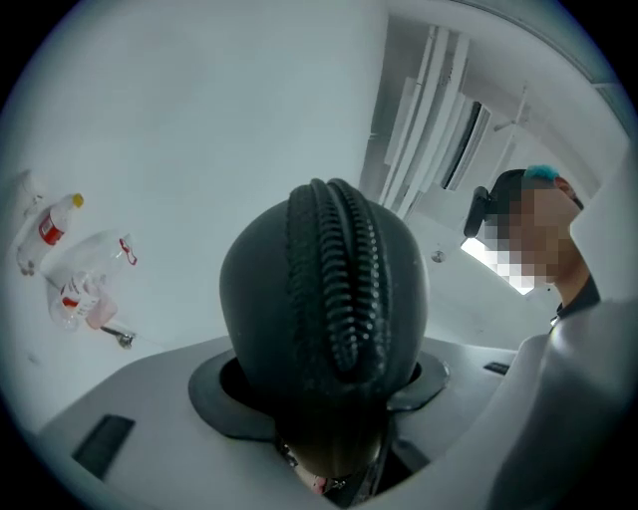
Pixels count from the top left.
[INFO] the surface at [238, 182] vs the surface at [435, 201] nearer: the surface at [238, 182]
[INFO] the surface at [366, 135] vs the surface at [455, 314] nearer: the surface at [366, 135]
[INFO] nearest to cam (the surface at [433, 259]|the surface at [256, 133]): the surface at [256, 133]
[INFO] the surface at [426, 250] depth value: 2.17 m
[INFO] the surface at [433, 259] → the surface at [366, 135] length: 1.72 m
